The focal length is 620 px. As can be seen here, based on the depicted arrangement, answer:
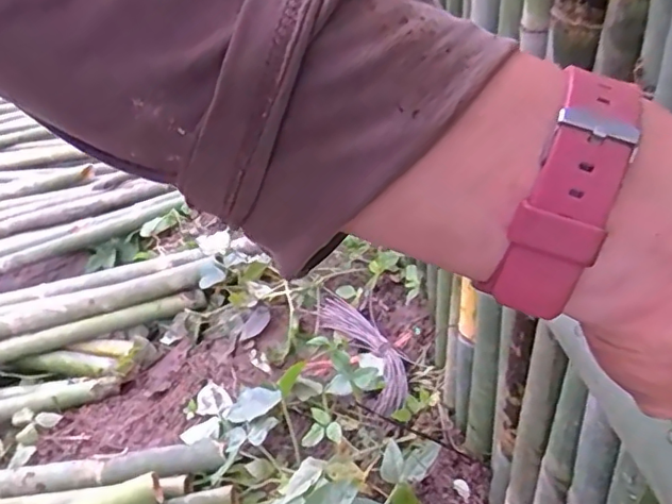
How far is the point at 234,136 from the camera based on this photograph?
0.538ft

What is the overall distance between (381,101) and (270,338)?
118.9 centimetres

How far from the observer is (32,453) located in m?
1.148

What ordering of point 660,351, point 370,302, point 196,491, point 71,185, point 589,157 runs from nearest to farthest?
point 589,157, point 660,351, point 196,491, point 370,302, point 71,185

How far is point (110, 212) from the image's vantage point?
6.352 ft

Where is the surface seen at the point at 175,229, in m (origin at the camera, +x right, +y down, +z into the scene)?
(-0.467, -0.067, 1.802)

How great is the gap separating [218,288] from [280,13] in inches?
50.16

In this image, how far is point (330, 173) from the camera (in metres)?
0.171

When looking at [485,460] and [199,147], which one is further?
[485,460]

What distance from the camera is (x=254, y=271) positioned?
4.691ft

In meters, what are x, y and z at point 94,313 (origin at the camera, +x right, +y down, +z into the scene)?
(-0.559, 0.141, 1.428)

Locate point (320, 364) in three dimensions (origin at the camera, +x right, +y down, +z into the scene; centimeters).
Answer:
(-3.0, 21.8, 119.9)

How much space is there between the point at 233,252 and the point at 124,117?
4.050 ft

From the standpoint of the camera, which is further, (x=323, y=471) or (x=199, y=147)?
(x=323, y=471)

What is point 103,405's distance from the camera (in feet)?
4.096

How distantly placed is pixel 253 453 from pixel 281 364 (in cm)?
21.4

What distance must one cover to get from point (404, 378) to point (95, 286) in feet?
2.677

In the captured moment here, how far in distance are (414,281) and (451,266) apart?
3.308 feet

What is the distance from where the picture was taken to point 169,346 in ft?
4.489

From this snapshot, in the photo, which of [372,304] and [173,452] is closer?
[173,452]

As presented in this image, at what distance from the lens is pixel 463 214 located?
0.549ft

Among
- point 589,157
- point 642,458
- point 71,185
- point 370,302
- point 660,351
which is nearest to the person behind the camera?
point 589,157

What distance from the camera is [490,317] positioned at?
0.752 metres
